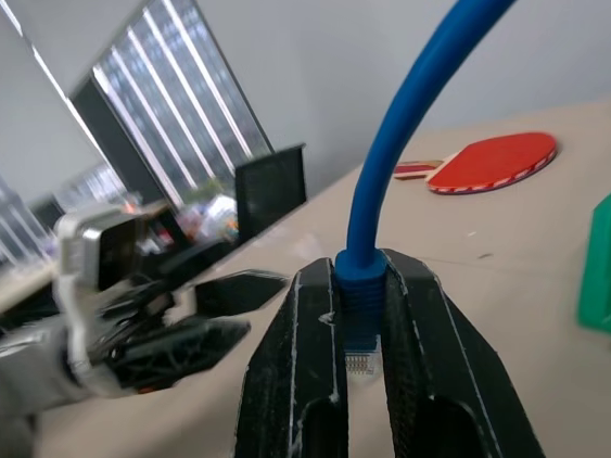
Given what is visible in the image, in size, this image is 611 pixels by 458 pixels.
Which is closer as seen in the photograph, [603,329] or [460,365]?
[460,365]

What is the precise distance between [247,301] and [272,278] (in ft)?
0.076

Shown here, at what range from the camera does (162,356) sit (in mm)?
253

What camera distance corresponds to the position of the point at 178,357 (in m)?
0.252

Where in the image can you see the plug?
(363, 361)

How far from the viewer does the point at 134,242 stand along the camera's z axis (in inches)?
11.09

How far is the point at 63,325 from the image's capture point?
0.287m

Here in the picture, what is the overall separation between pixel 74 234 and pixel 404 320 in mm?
237

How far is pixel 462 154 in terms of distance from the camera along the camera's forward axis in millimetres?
597

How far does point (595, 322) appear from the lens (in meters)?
0.216

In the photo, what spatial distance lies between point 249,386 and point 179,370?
21.1 centimetres

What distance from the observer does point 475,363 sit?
6.3cm

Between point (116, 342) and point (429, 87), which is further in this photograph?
point (116, 342)

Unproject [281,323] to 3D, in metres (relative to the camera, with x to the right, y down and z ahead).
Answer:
(-0.004, 0.016, 0.073)

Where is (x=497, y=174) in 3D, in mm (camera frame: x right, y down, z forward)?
(222, -63, 487)

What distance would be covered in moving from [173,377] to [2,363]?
0.390 feet

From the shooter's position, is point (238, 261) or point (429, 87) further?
point (238, 261)

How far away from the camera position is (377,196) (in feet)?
0.246
